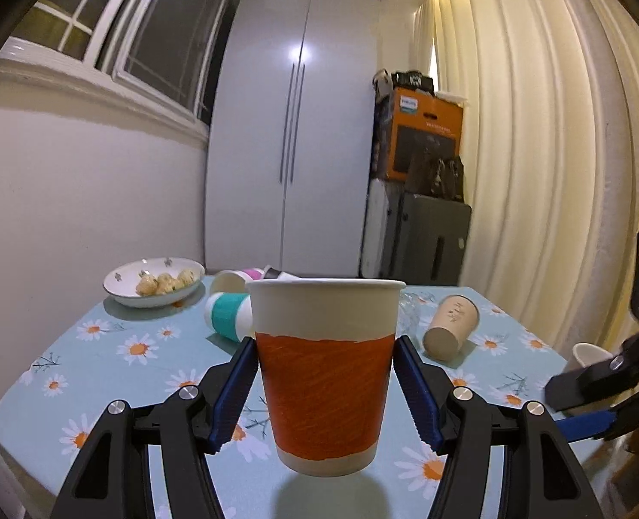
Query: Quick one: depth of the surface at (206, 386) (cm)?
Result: 7.9
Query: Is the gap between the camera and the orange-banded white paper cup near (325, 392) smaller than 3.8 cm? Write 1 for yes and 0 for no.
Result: 0
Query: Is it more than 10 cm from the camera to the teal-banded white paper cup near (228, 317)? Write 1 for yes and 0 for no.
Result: 1
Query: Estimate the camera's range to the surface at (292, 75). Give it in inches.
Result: 53.2
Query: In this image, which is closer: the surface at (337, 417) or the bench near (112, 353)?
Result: surface at (337, 417)
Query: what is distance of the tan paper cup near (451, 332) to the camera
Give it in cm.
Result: 28.8
